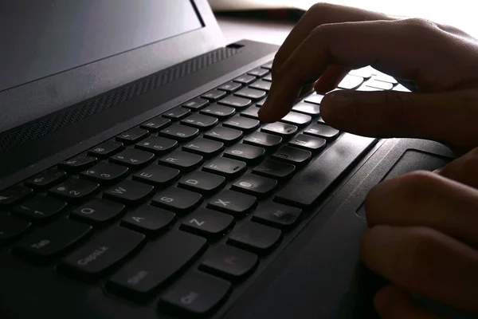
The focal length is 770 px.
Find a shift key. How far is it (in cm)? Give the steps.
Pixel: (158, 263)
Opposite edges: (116, 289), (201, 237)
Size in the image = √((201 - 116)² + (289 - 237)²) = 100 px
True size ≈ 3.1 cm
Depth = focal length · true size / size in the image = 770 · 3.1 / 100 = 23.9 cm
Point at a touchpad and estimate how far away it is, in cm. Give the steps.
Pixel: (411, 166)
Opposite edges: (357, 210), (433, 154)
Size in the image = √((433 - 357)² + (210 - 154)²) = 94 px
True size ≈ 3.9 cm
Depth = focal length · true size / size in the image = 770 · 3.9 / 94 = 31.9 cm
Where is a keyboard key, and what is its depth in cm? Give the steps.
Pixel: (324, 171)
Opposite edges: (284, 202), (366, 137)
Size in the image = √((366 - 284)² + (202 - 137)²) = 105 px
True size ≈ 4.1 cm
Depth = focal length · true size / size in the image = 770 · 4.1 / 105 = 30.1 cm
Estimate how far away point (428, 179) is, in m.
0.24
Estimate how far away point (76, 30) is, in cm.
37.3
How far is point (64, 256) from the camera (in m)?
0.25
